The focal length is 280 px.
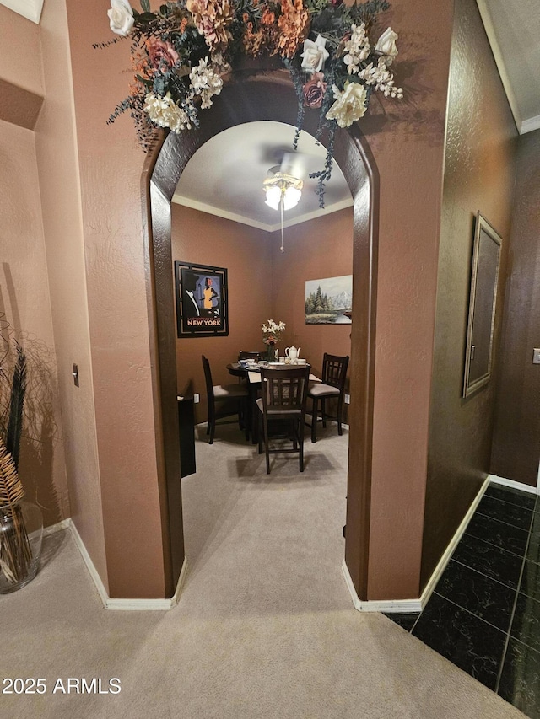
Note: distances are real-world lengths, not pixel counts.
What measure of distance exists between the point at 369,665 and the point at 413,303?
1492mm

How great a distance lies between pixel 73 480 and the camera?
5.93 ft

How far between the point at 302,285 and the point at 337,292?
64cm

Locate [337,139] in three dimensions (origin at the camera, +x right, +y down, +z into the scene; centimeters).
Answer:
(28, -93, 120)

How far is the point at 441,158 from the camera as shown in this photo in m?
1.14

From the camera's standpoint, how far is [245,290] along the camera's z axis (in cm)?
444

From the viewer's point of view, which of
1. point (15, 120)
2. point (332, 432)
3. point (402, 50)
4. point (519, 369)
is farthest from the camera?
point (332, 432)

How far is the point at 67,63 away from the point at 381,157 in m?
1.36

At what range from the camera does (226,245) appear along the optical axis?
416 centimetres

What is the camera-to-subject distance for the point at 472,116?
55.9 inches

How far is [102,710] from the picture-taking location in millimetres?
1005

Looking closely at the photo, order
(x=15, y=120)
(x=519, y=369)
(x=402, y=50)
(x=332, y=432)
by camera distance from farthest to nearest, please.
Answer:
(x=332, y=432), (x=519, y=369), (x=15, y=120), (x=402, y=50)

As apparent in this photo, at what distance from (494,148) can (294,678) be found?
116 inches

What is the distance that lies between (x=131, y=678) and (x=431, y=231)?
84.6 inches

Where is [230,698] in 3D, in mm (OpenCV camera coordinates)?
(-144, 1242, 1035)

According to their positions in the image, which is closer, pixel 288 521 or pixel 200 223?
pixel 288 521

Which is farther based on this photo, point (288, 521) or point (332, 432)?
point (332, 432)

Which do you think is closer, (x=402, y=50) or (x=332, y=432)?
(x=402, y=50)

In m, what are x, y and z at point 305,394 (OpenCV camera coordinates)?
(0.33, 0.33, 2.62)

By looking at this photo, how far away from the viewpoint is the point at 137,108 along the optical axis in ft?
3.42

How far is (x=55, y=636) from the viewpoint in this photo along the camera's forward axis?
1.26 m

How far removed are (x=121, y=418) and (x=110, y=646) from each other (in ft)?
3.16

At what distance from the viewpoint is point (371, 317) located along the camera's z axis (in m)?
1.20
